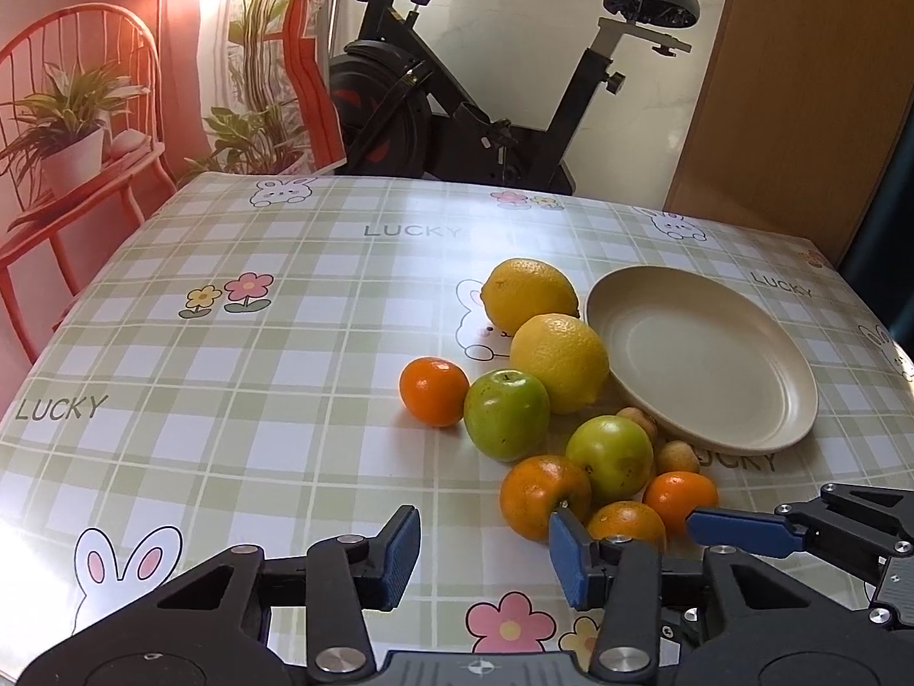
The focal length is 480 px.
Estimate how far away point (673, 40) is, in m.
0.70
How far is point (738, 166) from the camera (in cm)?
58.1
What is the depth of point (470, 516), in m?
0.23
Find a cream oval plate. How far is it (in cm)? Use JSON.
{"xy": [697, 354], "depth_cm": 33.6}
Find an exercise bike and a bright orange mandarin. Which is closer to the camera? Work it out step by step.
Exercise bike: pixel (386, 74), depth ≈ 97.3 cm
Bright orange mandarin: pixel (432, 385), depth ≈ 25.1 cm
Comparison: 25.1 < 97.3
Closer: bright orange mandarin
